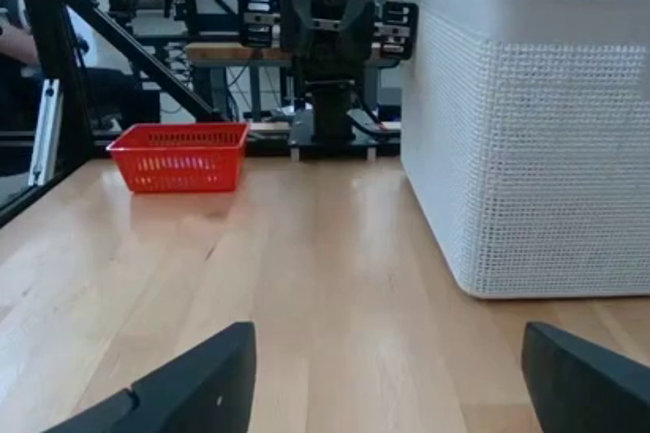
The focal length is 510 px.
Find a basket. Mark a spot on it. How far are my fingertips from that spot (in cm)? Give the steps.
Where the fingertips would meet: pixel (397, 346), depth ≈ 10.9 cm
Basket: pixel (181, 155), depth ≈ 58.3 cm
Forward = object depth − fingertip depth = 58.3 − 10.9 = 47.4 cm
Right of the fingertips ≈ -20.0 cm
Down from the fingertips ≈ -13.6 cm
Distance = √(forward² + right² + down²) = √(47.4² + (-20.0)² + (-13.6)²) = 53.2 cm
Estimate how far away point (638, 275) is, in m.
0.399
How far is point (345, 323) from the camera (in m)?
0.383
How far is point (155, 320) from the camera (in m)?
0.386
